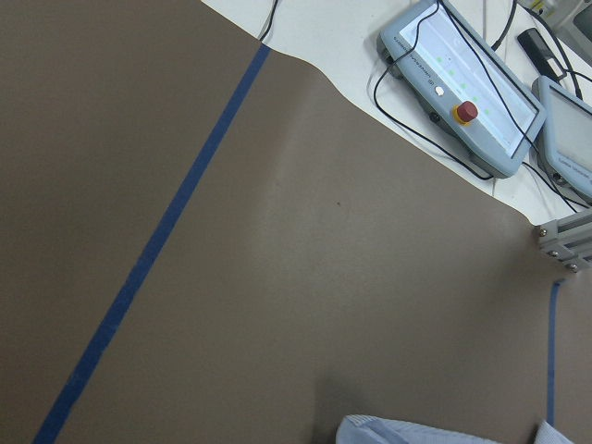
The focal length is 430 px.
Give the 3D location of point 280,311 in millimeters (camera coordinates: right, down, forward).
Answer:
(-12, 64, 320)

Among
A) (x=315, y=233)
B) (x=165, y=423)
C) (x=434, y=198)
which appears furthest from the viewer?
(x=434, y=198)

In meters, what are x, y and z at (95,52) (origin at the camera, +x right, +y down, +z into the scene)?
(-0.151, -0.130, 0.323)

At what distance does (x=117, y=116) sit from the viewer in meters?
0.313

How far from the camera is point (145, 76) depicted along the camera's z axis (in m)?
0.336

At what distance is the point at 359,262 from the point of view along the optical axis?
0.369 meters

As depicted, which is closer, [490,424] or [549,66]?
[490,424]

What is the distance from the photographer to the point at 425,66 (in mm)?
646

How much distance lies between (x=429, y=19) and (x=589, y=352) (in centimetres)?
53.3

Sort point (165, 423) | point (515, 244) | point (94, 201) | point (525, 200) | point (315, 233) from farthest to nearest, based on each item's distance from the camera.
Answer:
point (525, 200), point (515, 244), point (315, 233), point (94, 201), point (165, 423)

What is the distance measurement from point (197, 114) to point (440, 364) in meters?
0.294

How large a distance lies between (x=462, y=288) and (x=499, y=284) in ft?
0.179

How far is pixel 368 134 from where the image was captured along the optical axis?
429 mm

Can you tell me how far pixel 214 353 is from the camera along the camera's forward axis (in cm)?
28.7

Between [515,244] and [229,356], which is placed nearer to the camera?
[229,356]

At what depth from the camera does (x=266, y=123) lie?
1.230 feet

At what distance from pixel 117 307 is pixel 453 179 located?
1.177ft

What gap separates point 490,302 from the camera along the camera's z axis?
42.7 centimetres

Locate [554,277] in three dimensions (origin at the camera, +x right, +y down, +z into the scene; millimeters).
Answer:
(293, 60, 487)

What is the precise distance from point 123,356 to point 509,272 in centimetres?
38.4

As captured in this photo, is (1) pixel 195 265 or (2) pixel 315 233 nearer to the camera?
(1) pixel 195 265

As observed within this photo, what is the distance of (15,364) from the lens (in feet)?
0.771

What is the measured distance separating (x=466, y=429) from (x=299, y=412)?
0.519ft
